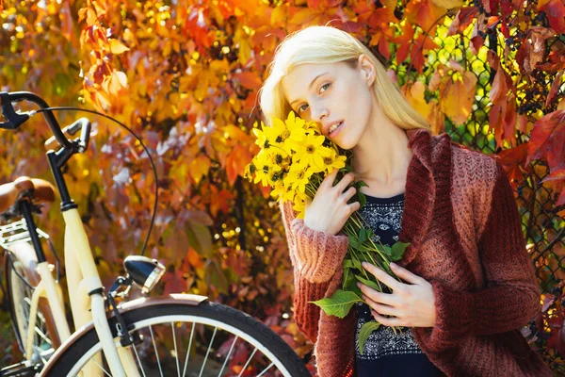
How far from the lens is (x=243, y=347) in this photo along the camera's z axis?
9.92 feet

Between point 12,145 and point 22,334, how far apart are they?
97cm

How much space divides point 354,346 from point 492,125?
2.29ft

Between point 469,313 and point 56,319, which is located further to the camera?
point 56,319

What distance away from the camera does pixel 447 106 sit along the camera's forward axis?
2211 mm

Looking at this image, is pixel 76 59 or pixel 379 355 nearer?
pixel 379 355

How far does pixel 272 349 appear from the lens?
6.60 ft

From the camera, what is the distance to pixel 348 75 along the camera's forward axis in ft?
6.00

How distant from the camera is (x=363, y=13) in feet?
7.54

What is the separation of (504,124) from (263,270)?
5.10 feet

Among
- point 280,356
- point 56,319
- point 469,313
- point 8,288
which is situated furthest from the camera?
point 8,288

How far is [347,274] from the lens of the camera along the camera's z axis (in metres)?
1.80

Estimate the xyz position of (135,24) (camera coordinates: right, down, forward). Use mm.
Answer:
(-587, -651, 3076)

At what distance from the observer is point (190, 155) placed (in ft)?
9.41

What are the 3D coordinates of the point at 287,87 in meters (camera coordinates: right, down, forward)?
(0.01, -0.24, 1.86)

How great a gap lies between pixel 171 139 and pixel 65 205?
2.62 ft

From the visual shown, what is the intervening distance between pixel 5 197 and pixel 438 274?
152 centimetres

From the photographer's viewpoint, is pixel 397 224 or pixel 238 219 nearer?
pixel 397 224

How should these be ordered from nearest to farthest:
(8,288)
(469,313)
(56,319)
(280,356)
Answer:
(469,313), (280,356), (56,319), (8,288)

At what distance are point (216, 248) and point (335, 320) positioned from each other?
147cm

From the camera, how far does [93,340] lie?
6.95ft

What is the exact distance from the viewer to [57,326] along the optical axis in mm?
2438

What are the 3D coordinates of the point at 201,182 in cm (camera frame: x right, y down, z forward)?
(-33, -3, 321)
